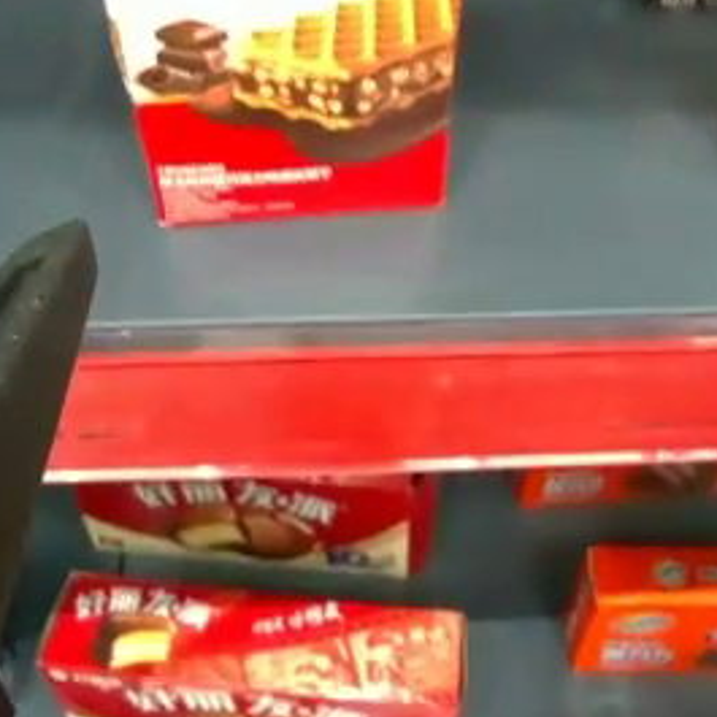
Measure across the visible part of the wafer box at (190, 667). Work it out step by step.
Actual size ≈ 22.4 cm
Endpoints: (41, 652), (458, 696)
Size in the image = √((458 − 41)² + (696 − 652)²) = 419 px
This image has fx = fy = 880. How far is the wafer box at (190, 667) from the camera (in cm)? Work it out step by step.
Distance = focal length × actual size / size in the image = 880 × 22.4 / 419 = 47.0 cm
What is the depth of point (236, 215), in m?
0.281
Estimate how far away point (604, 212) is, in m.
0.285
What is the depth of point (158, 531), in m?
0.598
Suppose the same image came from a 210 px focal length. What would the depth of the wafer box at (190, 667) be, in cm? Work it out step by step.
Distance = focal length × actual size / size in the image = 210 × 22.4 / 419 = 11.2 cm
